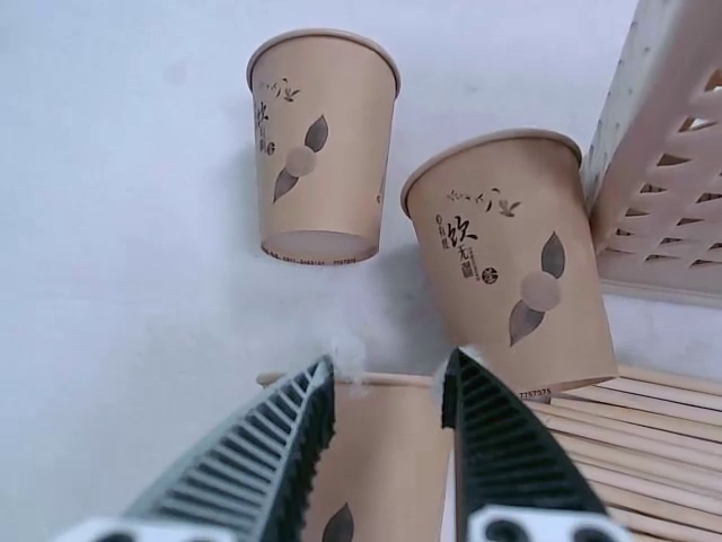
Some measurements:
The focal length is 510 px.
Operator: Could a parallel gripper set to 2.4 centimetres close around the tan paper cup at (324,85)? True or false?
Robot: false
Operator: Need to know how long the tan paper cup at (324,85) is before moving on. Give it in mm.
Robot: 100 millimetres
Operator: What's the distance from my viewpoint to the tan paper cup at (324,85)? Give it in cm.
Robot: 19.8 centimetres
